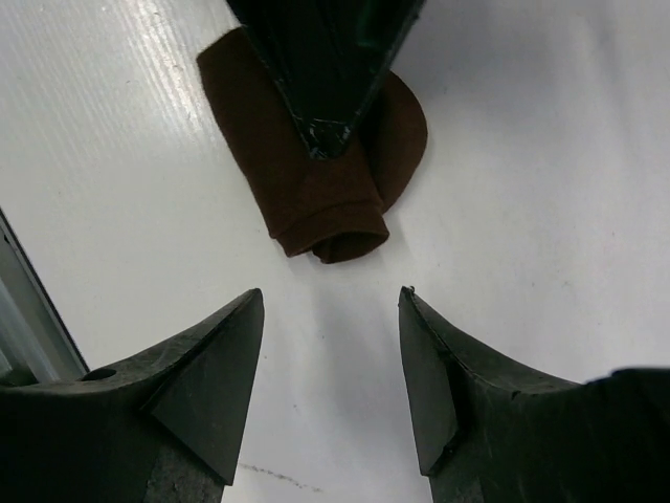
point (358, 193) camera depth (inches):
6.5
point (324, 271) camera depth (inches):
8.1
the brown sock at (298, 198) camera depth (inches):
6.4
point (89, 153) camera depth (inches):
7.5
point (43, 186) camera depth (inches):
7.6
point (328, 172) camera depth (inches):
6.4
